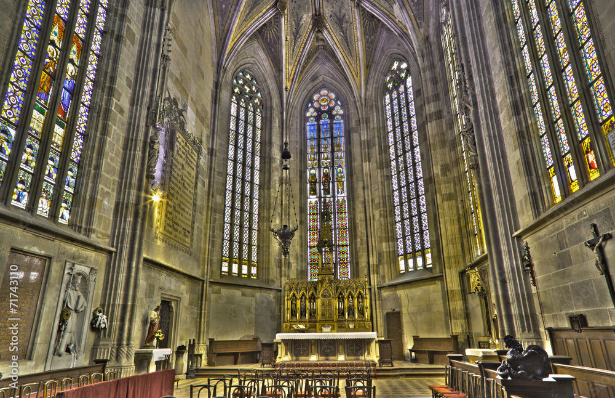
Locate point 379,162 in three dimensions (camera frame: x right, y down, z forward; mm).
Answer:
(3469, -1772, 18891)

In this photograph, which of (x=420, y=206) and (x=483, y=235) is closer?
(x=483, y=235)

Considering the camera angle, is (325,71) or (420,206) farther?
(325,71)

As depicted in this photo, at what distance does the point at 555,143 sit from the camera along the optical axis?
7.77 m

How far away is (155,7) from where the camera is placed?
11.9 meters

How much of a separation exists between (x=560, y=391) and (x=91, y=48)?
37.0ft

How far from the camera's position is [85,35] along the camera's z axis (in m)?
9.53

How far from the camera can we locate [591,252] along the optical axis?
6340 millimetres

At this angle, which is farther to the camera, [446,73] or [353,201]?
[353,201]

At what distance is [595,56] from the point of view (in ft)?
21.4

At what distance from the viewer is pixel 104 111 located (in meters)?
9.81

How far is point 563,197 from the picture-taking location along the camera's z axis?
755cm

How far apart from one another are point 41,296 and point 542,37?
11.1 metres

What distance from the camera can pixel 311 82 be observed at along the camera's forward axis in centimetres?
2180

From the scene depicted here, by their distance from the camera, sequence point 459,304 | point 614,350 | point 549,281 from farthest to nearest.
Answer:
point 459,304
point 549,281
point 614,350

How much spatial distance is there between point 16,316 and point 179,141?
7541 mm

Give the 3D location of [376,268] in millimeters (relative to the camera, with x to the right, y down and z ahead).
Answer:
(3156, 3184, 17797)

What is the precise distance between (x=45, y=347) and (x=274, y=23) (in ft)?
57.1

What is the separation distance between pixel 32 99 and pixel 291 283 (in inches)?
424

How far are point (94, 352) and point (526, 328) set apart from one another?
9.57m

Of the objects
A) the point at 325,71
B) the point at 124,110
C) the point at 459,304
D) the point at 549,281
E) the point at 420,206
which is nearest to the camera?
the point at 549,281

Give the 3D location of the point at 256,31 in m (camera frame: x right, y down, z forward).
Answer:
(-2.56, -8.36, 19.47)

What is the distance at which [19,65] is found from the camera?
7488mm
